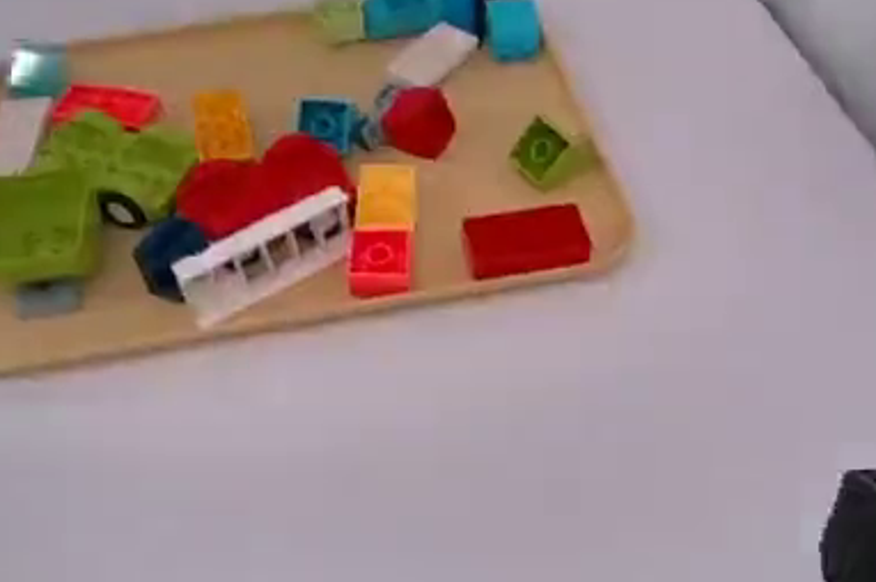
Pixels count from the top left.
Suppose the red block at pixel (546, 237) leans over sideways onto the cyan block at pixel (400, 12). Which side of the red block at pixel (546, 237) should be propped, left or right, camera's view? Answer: left
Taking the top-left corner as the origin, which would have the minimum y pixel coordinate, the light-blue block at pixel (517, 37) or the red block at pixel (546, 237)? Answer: the light-blue block
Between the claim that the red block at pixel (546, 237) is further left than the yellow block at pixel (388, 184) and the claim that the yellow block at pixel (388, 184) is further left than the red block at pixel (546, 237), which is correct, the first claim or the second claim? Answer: the second claim
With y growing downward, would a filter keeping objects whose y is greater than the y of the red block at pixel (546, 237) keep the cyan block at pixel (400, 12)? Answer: no
